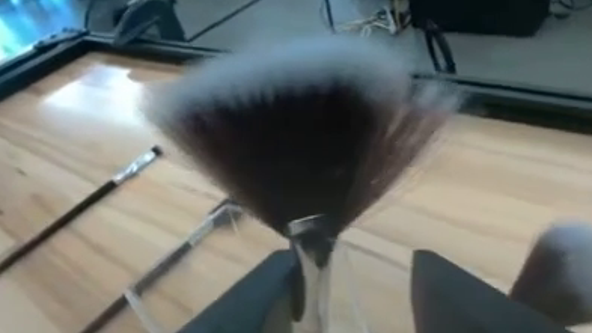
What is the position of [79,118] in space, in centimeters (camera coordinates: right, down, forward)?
(-22.4, -5.0, 51.4)

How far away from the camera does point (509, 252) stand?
0.811 feet

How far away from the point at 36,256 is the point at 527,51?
206.2 cm

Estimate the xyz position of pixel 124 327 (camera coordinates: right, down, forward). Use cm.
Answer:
(-9.5, 9.0, 27.0)

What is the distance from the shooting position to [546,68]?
1.859m

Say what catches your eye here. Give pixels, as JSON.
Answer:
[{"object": "fan brush", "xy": [302, 140]}]

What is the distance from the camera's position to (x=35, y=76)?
641 millimetres

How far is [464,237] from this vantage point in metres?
0.262

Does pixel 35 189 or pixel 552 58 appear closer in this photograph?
pixel 35 189

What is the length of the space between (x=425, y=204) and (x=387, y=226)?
0.028m

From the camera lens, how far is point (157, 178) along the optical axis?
15.13 inches

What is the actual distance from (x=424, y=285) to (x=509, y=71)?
2.032 metres

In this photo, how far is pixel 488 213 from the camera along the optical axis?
0.892 ft

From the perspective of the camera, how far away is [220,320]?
70 millimetres

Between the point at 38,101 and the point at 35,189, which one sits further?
the point at 38,101

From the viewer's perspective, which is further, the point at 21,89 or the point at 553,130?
the point at 21,89

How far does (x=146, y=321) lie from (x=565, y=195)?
0.245 m

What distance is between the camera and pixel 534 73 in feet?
6.089
